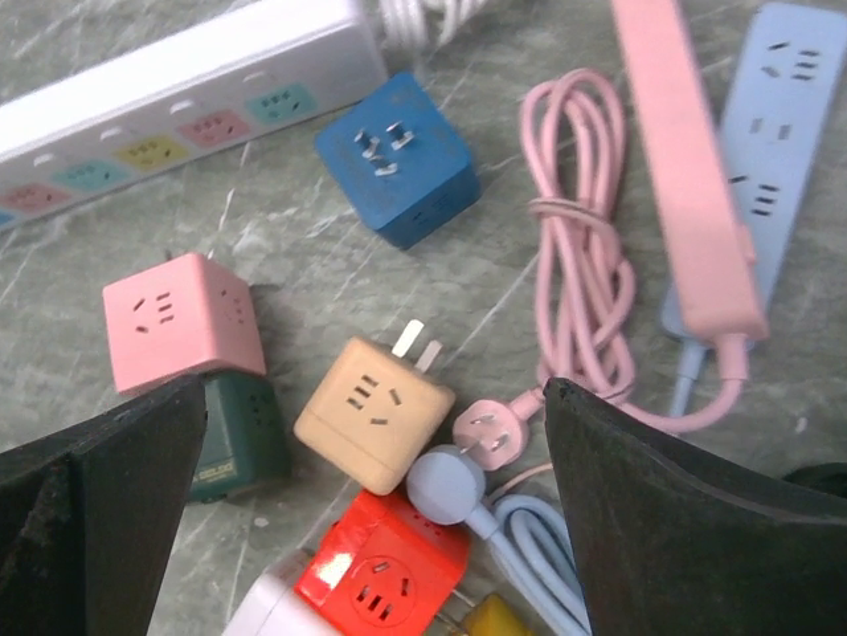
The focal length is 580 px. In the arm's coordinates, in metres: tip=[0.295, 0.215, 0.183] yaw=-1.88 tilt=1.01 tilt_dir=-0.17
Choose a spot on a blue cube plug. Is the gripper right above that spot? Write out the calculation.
Blue cube plug: at (393, 151)
Going straight down, the gripper lands at: (437, 387)
Gap right in the picture ≈ -0.019 m
Gap up in the picture ≈ 0.113 m
Picture right, in the arm's axes = (cos(yaw), sin(yaw)) = (cos(-1.88), sin(-1.88)) = (-0.304, -0.953)
Picture up, in the arm's axes = (-sin(yaw), cos(yaw)) = (0.953, -0.304)
Move = gap right · picture right + gap up · picture up = -0.019 · (-0.304, -0.953) + 0.113 · (0.953, -0.304) = (0.113, -0.016) m
Target = tip + move = (0.295, 0.215) + (0.113, -0.016) = (0.408, 0.199) m
Distance to move = √(0.113² + (-0.016)²) = 0.114 m
Lined up (within 0.02 m)? 0.114 ≥ 0.02, so no
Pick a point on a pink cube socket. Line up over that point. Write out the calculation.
Pink cube socket: at (183, 330)
Going straight down, the gripper lands at: (437, 387)
Gap right in the picture ≈ -0.123 m
Gap up in the picture ≈ 0.028 m
Picture right, in the arm's axes = (cos(yaw), sin(yaw)) = (cos(-1.88), sin(-1.88)) = (-0.304, -0.953)
Picture up, in the arm's axes = (-sin(yaw), cos(yaw)) = (0.953, -0.304)
Move = gap right · picture right + gap up · picture up = -0.123 · (-0.304, -0.953) + 0.028 · (0.953, -0.304) = (0.064, 0.109) m
Target = tip + move = (0.295, 0.215) + (0.064, 0.109) = (0.359, 0.324) m
Distance to move = √(0.064² + 0.109²) = 0.126 m
Lined up already (within 0.02 m)? 0.126 ≥ 0.02, so no
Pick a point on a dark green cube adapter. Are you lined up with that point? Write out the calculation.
Dark green cube adapter: at (245, 456)
Going straight down, the gripper lands at: (437, 387)
Gap right in the picture ≈ -0.092 m
Gap up in the picture ≈ -0.033 m
Picture right, in the arm's axes = (cos(yaw), sin(yaw)) = (cos(-1.88), sin(-1.88)) = (-0.304, -0.953)
Picture up, in the arm's axes = (-sin(yaw), cos(yaw)) = (0.953, -0.304)
Move = gap right · picture right + gap up · picture up = -0.092 · (-0.304, -0.953) + (-0.033) · (0.953, -0.304) = (-0.003, 0.098) m
Target = tip + move = (0.295, 0.215) + (-0.003, 0.098) = (0.292, 0.313) m
Distance to move = √((-0.003)² + 0.098²) = 0.098 m
Lined up (within 0.02 m)? 0.098 ≥ 0.02, so no
